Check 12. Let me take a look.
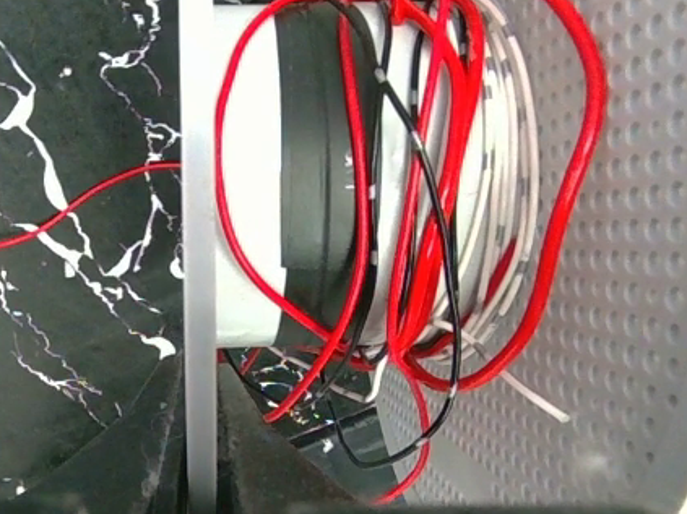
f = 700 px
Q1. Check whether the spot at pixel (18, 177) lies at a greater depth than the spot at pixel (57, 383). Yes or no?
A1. no

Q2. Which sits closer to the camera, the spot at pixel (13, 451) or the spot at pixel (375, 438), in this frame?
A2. the spot at pixel (13, 451)

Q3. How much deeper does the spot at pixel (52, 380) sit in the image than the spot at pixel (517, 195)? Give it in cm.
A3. about 14.6 centimetres

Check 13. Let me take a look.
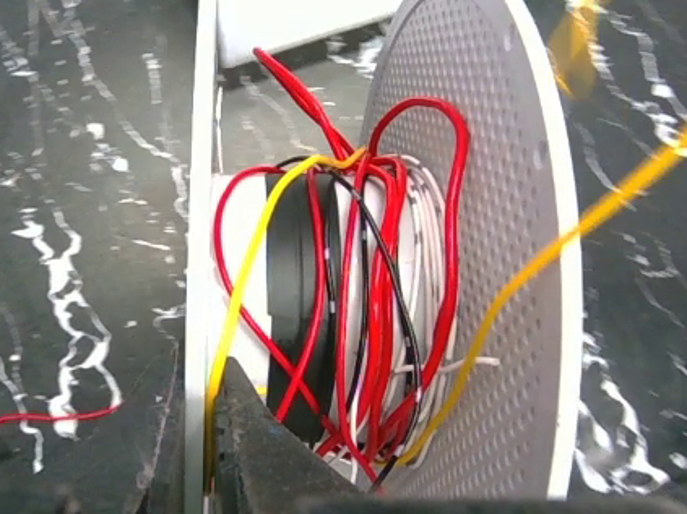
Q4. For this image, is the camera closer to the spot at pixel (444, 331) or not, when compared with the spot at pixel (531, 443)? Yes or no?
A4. no

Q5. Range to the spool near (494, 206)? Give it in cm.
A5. about 15.6 centimetres

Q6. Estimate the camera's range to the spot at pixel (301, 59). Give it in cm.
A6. about 37.5 centimetres

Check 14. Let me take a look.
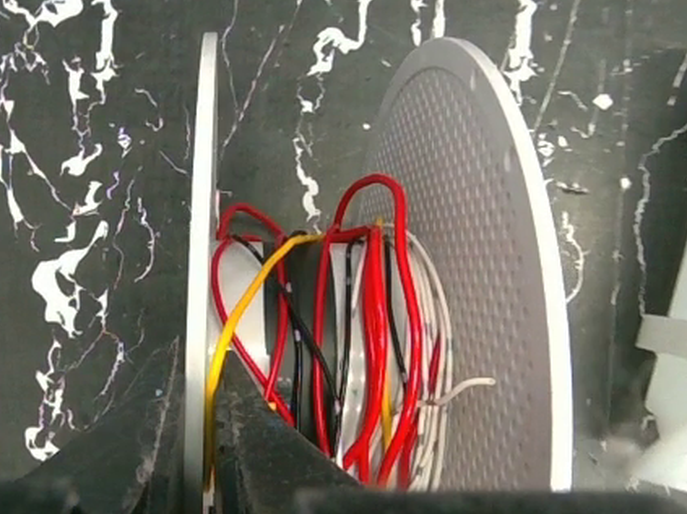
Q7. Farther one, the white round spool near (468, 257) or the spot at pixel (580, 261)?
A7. the spot at pixel (580, 261)

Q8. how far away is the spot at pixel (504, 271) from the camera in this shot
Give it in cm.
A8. about 14.4 centimetres

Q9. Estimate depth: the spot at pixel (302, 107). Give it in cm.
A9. about 32.6 centimetres

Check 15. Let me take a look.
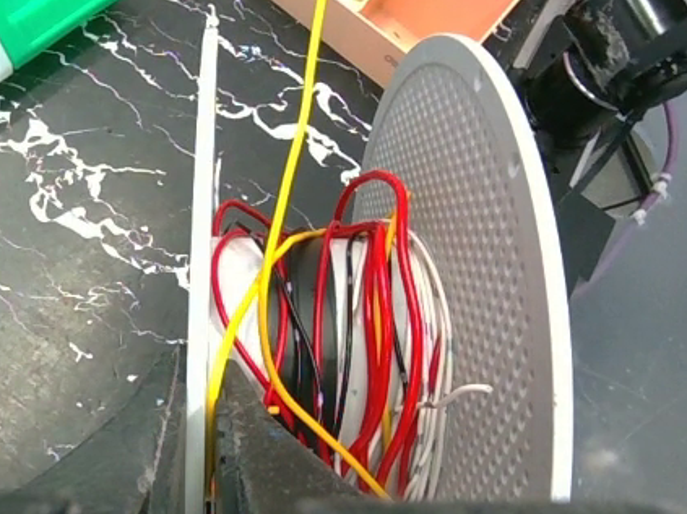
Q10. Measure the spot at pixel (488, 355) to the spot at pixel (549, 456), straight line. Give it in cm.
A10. about 2.7 centimetres

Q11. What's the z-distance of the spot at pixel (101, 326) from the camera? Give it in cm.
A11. about 40.9 centimetres

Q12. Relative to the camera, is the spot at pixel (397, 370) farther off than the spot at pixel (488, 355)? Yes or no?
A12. yes

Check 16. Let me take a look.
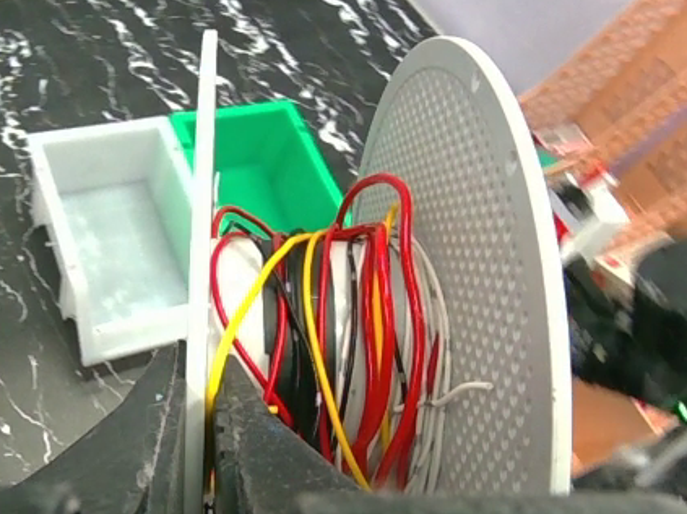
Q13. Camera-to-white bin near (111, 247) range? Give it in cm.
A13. about 58.2 centimetres

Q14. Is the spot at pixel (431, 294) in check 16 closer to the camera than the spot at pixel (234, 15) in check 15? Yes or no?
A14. yes

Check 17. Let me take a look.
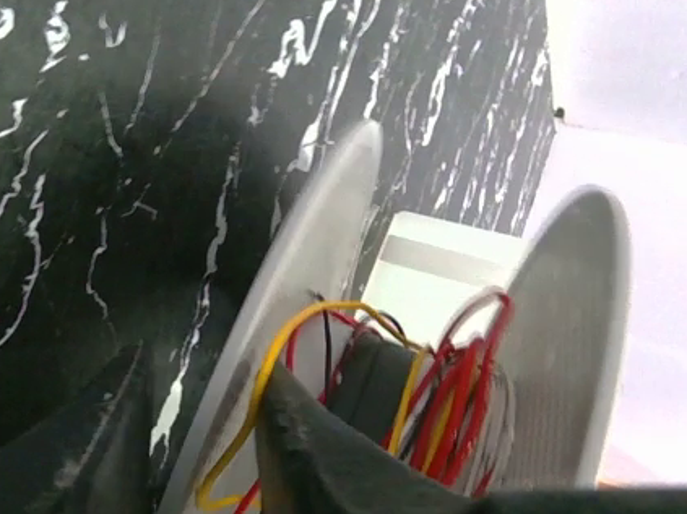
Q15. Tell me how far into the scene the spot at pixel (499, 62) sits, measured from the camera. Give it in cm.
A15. about 52.0 centimetres

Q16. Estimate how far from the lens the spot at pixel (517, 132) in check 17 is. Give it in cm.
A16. about 66.7 centimetres

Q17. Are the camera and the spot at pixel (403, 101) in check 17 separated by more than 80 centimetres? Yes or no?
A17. no

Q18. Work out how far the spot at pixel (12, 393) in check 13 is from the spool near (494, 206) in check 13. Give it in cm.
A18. about 27.1 centimetres

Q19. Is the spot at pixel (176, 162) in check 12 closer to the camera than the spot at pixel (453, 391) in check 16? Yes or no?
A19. no

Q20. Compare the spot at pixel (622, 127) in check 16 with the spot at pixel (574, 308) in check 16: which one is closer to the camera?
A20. the spot at pixel (574, 308) in check 16

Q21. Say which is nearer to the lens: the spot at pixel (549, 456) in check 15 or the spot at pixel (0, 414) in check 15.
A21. the spot at pixel (549, 456) in check 15

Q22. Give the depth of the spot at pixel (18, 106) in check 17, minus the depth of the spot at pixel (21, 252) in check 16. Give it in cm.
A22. -42.0 centimetres

